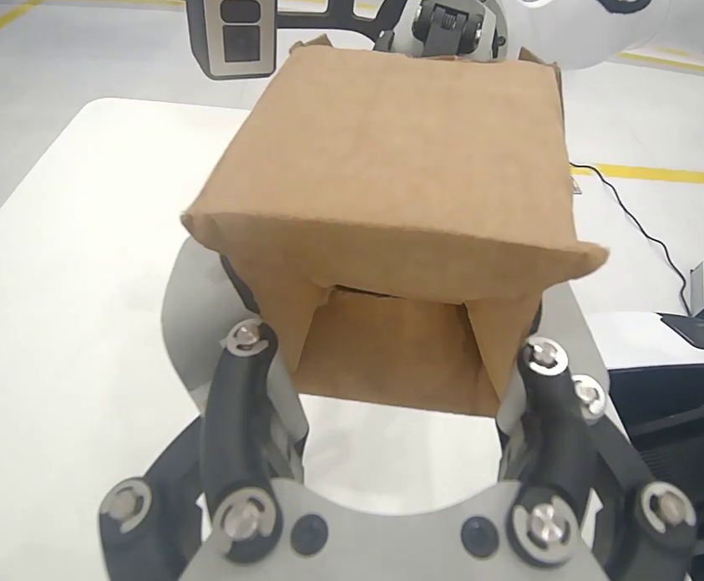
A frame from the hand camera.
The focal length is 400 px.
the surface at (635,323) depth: 727 mm.
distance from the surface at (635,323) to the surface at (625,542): 833 mm.
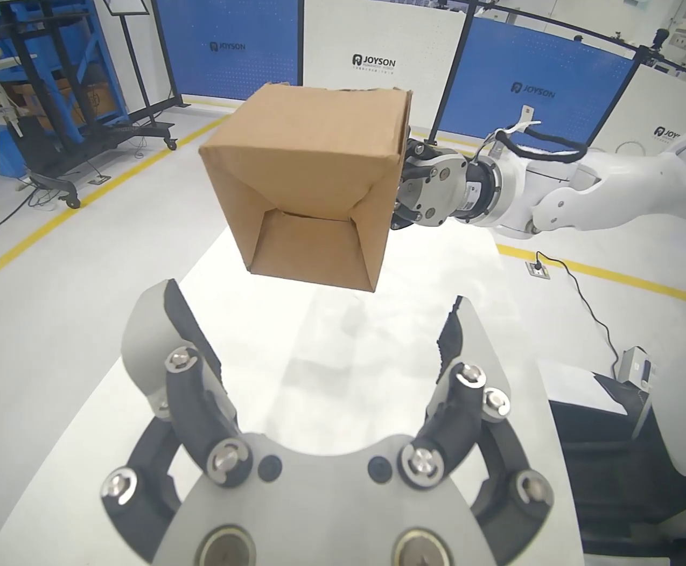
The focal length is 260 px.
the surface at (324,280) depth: 152 mm.
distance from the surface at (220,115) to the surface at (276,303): 3238 mm.
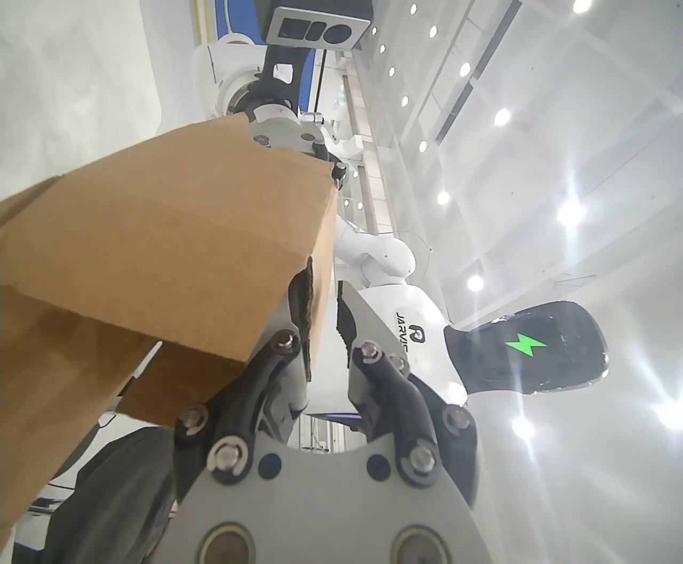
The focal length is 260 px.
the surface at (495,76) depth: 3964 mm.
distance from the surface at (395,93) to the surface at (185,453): 7611 mm.
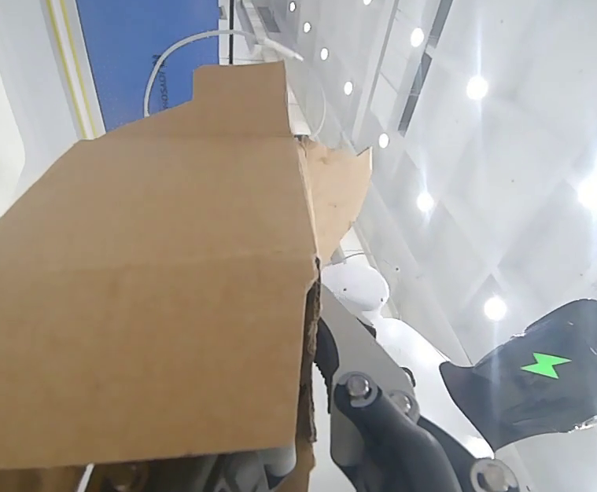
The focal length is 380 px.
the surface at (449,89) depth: 5109 mm.
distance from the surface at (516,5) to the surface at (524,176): 1872 mm.
